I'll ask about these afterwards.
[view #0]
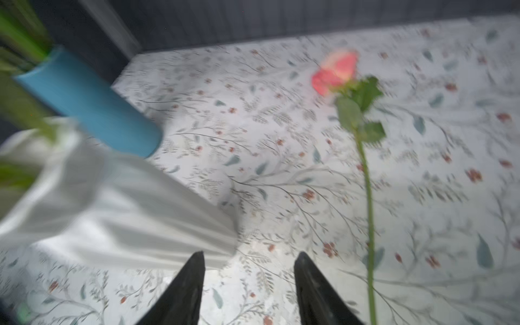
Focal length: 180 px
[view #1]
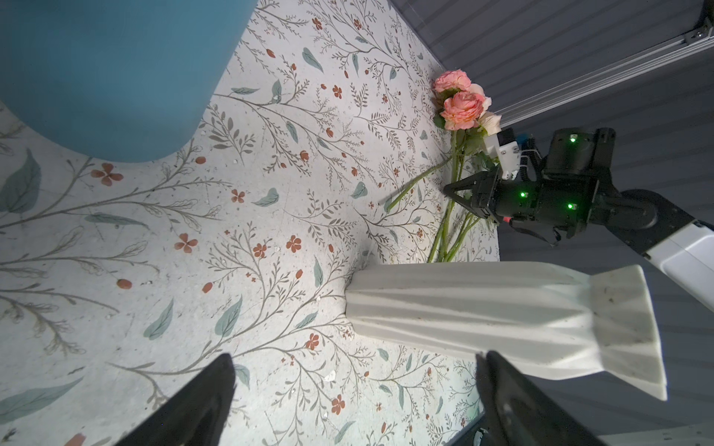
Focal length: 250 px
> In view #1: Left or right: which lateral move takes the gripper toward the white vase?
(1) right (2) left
1
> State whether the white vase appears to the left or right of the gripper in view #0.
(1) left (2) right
1
